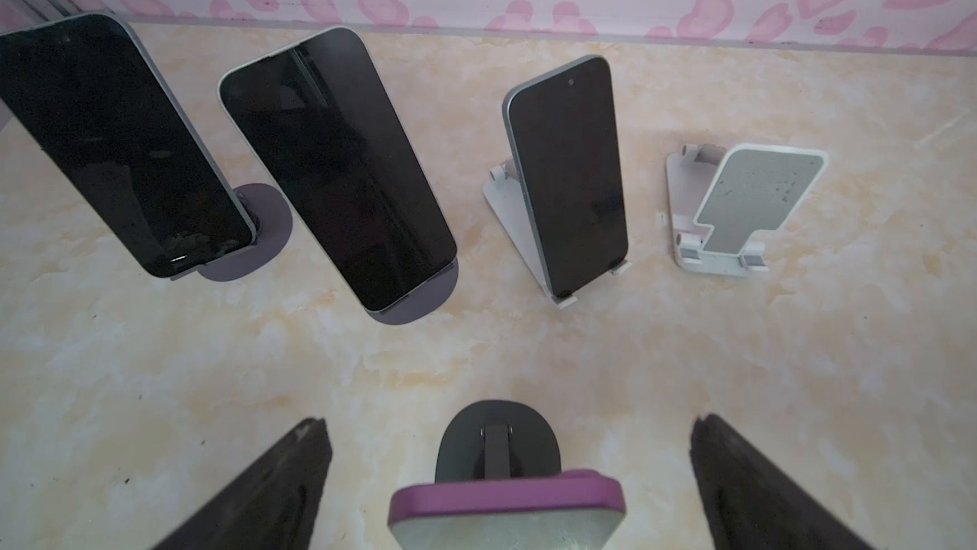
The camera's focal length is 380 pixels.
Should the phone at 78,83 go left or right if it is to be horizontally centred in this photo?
right
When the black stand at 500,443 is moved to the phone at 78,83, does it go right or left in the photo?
left
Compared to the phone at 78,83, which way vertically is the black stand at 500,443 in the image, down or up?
down
